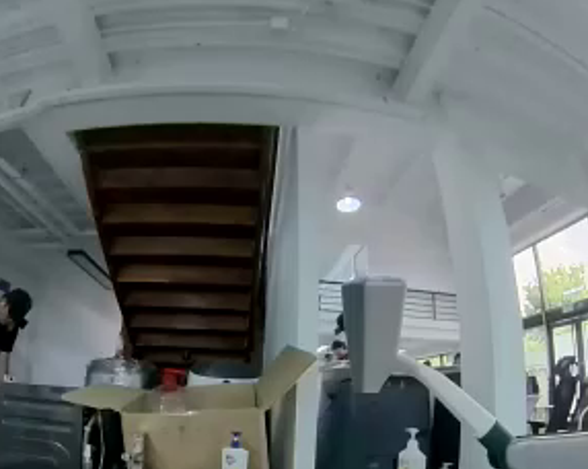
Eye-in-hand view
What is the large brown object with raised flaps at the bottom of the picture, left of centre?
It is an open cardboard box.
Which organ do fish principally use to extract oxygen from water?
Fish principally use their gills to extract oxygen from water.
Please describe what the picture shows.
The picture shows a bright indoor space with a white beamed ceiling, the underside of a wooden staircase, an open cardboard box, bottles in the foreground, and tall windows on the right.
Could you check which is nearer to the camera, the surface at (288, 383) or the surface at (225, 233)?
the surface at (288, 383)
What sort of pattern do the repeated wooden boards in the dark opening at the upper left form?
Parallel horizontal bands
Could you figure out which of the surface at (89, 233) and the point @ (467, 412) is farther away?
the surface at (89, 233)
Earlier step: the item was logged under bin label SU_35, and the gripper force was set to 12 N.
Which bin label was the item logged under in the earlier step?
The item was logged under bin label SU_35.
